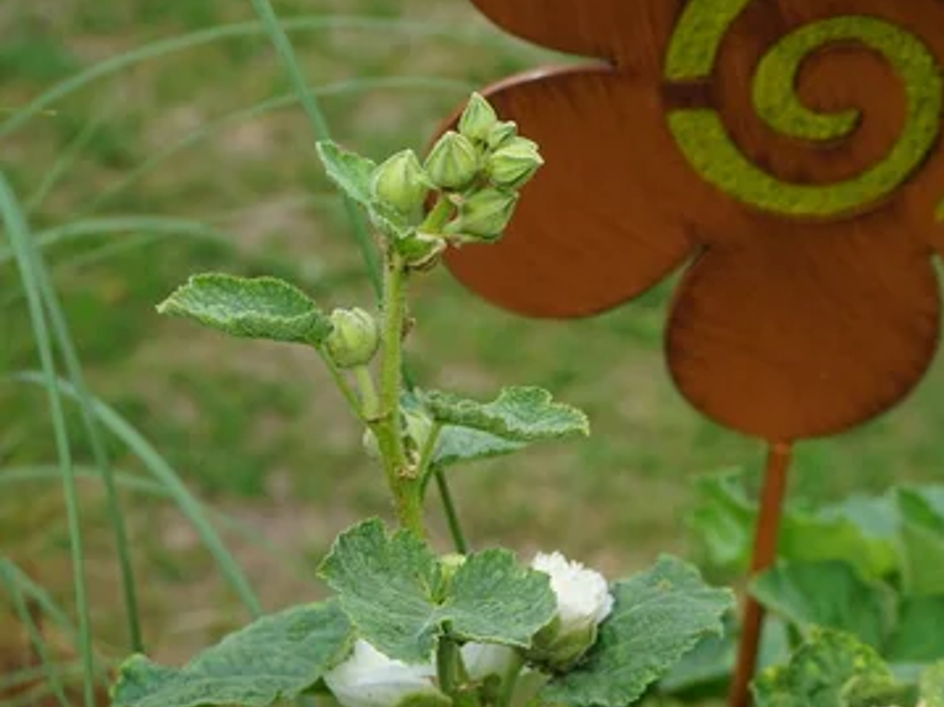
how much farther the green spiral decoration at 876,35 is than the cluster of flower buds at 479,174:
210 mm
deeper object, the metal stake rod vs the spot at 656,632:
The metal stake rod
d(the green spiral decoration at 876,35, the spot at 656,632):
279 mm
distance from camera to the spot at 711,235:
1157 mm
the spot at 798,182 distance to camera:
1139 mm
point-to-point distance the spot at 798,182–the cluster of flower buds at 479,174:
267 mm
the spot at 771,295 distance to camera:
1174 mm
